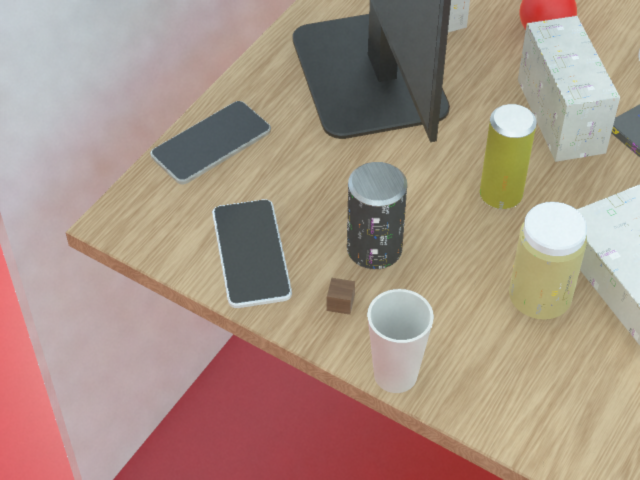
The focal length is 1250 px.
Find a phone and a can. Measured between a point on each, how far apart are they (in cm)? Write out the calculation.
Phone: at (251, 254), depth: about 147.5 cm
Can: at (507, 156), depth: about 145.2 cm
Gap in the image plane: about 31.9 cm
Depth gap = 147.5 - 145.2 = 2.3 cm
Distance = sqrt(gap in the image plane^2 + depth gap^2) = sqrt(31.9^2 + 2.3^2) = 32.0 cm
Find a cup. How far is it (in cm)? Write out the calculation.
Location: (398, 323)
Edges: (370, 341), (427, 341)
Apparent size = 427 - 370 = 57 px
Real size: about 5.9 cm
Distance from the camera = focal length * real size / apparent size = 1250 * 5.9 / 57 = 129.4 cm
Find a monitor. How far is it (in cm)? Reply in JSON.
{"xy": [369, 71], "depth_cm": 167.0}
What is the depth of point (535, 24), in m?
1.59
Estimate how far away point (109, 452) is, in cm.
212.2
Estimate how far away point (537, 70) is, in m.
1.59
